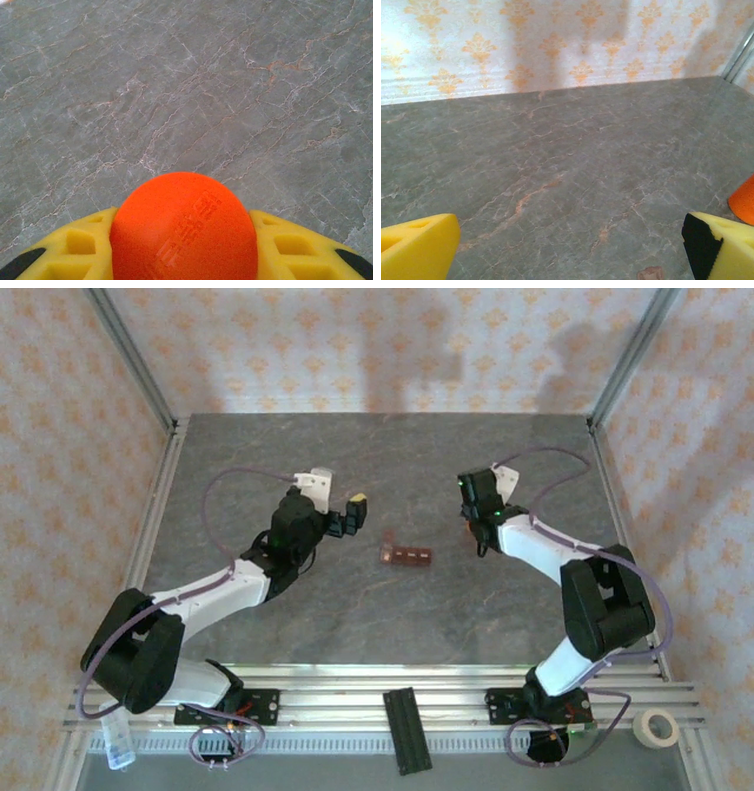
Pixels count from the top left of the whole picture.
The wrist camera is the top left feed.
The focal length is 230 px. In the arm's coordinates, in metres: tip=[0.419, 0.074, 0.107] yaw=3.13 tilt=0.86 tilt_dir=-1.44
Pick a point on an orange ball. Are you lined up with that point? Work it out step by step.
Orange ball: at (183, 225)
Spot straight below the gripper: (189, 223)
Gap right in the picture: about 0.002 m
Gap up in the picture: about -0.001 m
Picture right, in the arm's axes = (cos(yaw), sin(yaw)) = (cos(3.13), sin(3.13)) = (-1.000, 0.012)
Picture up, in the arm's axes = (-sin(yaw), cos(yaw)) = (-0.012, -1.000)
Move = gap right * picture right + gap up * picture up = 0.002 * (-1.000, 0.012) + (-0.001) * (-0.012, -1.000) = (-0.002, 0.001) m
Target = tip + move = (0.419, 0.074) + (-0.002, 0.001) = (0.417, 0.075) m
Distance to move = sqrt((-0.002)^2 + 0.001^2) = 0.002 m
Lined up (within 0.02 m)? 0.002 < 0.02, so yes
